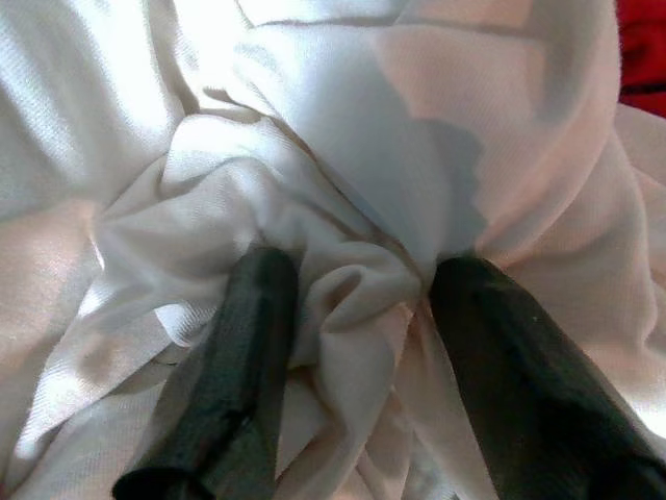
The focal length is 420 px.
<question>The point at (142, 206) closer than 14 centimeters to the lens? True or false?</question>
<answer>True</answer>
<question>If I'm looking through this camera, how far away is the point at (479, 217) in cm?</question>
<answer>8.6</answer>
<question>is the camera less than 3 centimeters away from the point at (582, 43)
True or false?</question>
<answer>False</answer>
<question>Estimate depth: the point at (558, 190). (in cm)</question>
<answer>8.5</answer>
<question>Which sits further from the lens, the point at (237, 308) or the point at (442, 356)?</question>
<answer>point at (442, 356)</answer>
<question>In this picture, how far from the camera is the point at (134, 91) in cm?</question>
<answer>9.8</answer>
